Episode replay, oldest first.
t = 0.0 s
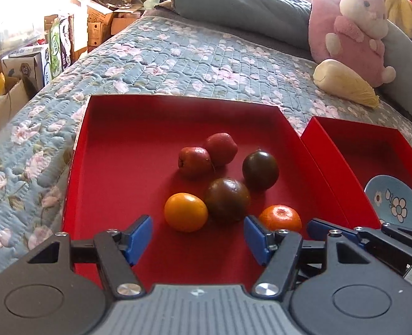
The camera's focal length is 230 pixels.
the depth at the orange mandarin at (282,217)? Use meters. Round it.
0.18 meters
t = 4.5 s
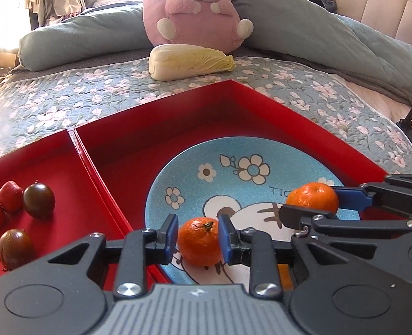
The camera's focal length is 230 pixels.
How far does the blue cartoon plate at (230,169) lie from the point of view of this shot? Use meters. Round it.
0.27 meters
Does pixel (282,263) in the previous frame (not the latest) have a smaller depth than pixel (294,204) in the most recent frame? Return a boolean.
true
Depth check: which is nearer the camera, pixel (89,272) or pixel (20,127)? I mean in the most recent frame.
pixel (89,272)
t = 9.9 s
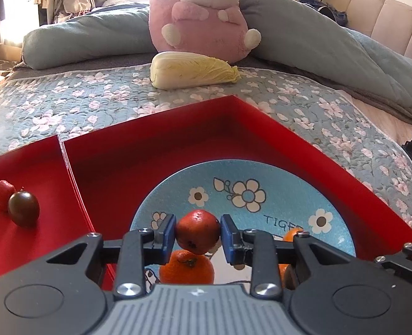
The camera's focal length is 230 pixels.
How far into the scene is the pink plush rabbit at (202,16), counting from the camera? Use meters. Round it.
0.53 meters
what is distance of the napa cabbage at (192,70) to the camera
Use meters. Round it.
0.46 meters
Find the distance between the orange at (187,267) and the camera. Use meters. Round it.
0.15 meters
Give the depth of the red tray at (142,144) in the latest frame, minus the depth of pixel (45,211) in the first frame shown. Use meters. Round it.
0.11 meters
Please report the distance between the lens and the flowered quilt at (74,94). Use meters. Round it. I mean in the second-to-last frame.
0.42 meters
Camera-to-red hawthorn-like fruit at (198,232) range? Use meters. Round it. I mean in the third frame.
0.13 meters
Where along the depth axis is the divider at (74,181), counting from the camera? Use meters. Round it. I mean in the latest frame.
0.17 meters
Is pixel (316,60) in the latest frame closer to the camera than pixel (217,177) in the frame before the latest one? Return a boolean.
false
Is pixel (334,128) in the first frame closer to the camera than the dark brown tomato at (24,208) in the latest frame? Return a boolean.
false
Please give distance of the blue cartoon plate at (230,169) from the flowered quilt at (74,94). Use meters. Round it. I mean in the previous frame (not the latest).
0.38 meters
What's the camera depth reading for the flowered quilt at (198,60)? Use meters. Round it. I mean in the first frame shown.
0.42 meters
